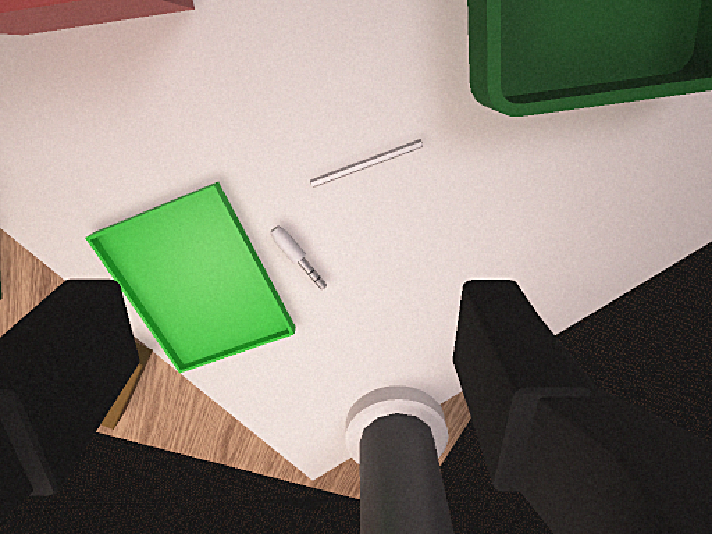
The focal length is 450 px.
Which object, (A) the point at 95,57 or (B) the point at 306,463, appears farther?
(B) the point at 306,463

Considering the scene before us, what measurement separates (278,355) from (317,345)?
3.4 cm

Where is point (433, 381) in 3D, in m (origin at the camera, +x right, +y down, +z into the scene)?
(0.067, 0.099, 0.389)

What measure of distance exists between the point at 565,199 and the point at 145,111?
0.956ft

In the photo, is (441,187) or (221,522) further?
(221,522)

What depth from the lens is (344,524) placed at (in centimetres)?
177.0

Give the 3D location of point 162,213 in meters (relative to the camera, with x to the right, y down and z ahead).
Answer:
(-0.138, -0.038, 0.320)

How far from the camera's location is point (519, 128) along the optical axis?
0.299 metres

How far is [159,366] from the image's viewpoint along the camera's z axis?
1.260ft

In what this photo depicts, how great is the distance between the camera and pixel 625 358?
1431 mm

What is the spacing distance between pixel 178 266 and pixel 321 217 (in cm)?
11.4

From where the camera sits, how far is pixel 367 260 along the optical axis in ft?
1.115

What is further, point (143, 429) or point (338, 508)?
point (338, 508)

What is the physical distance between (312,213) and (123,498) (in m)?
1.854

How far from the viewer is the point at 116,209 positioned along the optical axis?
322mm

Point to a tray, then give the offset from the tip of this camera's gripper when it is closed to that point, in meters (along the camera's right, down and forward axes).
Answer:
(193, 278), offset (-0.111, -0.002, 0.252)

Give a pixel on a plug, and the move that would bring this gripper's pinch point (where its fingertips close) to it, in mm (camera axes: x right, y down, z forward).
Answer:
(295, 253), offset (-31, -21, 235)

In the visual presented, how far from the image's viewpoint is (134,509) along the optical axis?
1.727 meters

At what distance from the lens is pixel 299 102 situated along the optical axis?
0.292 m
